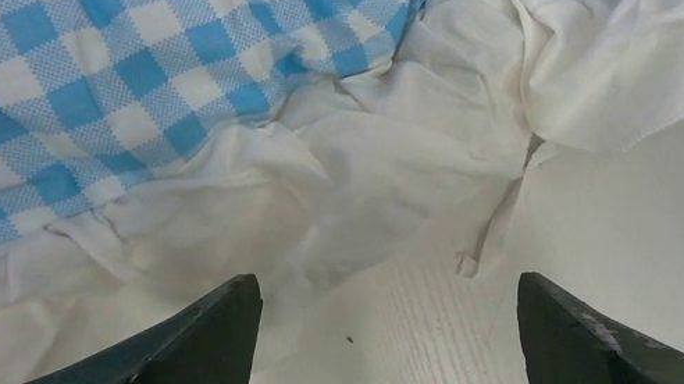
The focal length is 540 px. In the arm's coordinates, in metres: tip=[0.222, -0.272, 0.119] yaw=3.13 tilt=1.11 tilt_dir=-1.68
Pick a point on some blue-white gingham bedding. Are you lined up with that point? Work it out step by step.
Blue-white gingham bedding: pixel (109, 22)
Going straight down, the gripper lands at: (342, 306)
Gap right in the image ≈ -0.073 m
Gap up in the image ≈ 0.062 m
Image right, in the arm's axes = (cos(yaw), sin(yaw)) = (cos(3.13), sin(3.13)) = (-1.000, 0.012)
Image up, in the arm's axes = (-sin(yaw), cos(yaw)) = (-0.012, -1.000)
Move = gap right × image right + gap up × image up = -0.073 × (-1.000, 0.012) + 0.062 × (-0.012, -1.000) = (0.072, -0.063) m
New position = tip + move = (0.222, -0.272) + (0.072, -0.063) = (0.294, -0.335) m
Length of the move = √(0.072² + (-0.063)²) = 0.096 m
Lined up (within 0.02 m)? 0.096 ≥ 0.02, so no
